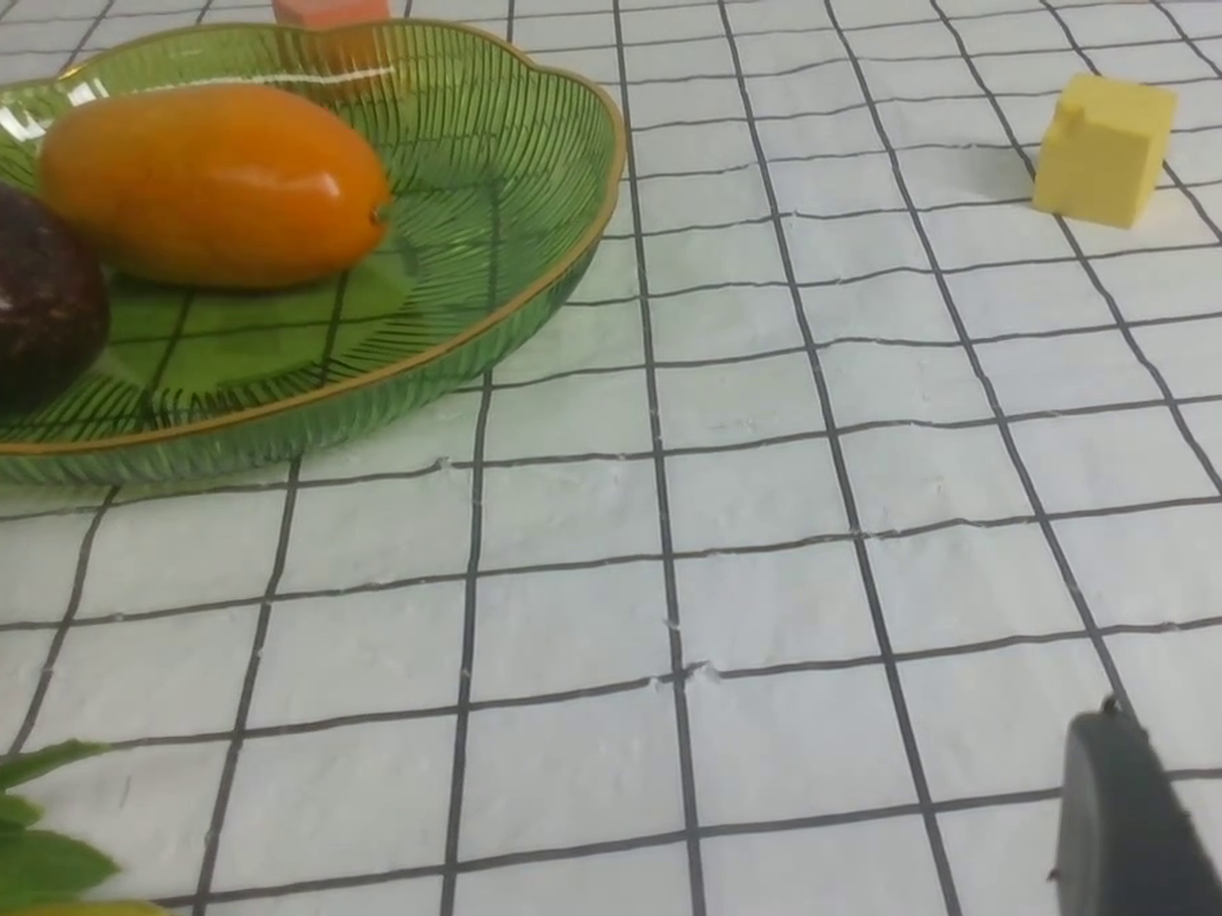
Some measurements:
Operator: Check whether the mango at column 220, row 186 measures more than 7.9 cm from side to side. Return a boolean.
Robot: False
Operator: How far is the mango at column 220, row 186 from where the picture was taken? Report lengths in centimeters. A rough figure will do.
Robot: I'd say 35 cm.
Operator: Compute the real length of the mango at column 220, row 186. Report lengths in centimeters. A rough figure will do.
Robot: close to 10 cm
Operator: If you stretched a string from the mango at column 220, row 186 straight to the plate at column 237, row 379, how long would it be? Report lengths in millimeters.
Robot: Just about 55 mm.
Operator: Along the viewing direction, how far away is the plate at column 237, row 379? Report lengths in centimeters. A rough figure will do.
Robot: It's about 36 cm away.
